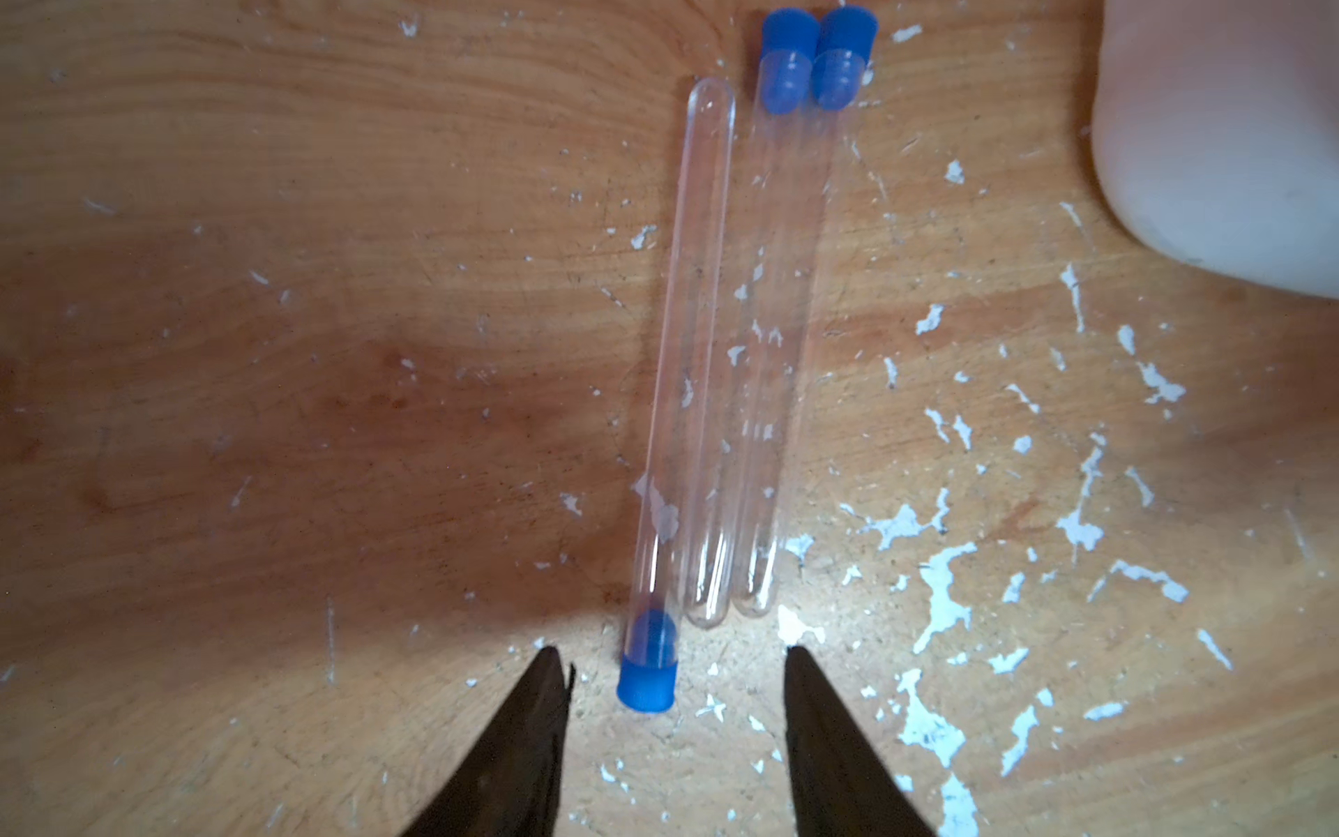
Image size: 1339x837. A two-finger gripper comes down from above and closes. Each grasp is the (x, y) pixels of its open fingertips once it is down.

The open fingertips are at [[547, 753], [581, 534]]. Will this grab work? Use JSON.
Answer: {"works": false, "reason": "misses"}

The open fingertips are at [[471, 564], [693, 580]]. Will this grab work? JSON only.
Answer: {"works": false, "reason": "misses"}

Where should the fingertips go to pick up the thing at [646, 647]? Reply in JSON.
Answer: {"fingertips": [[582, 644], [712, 649]]}

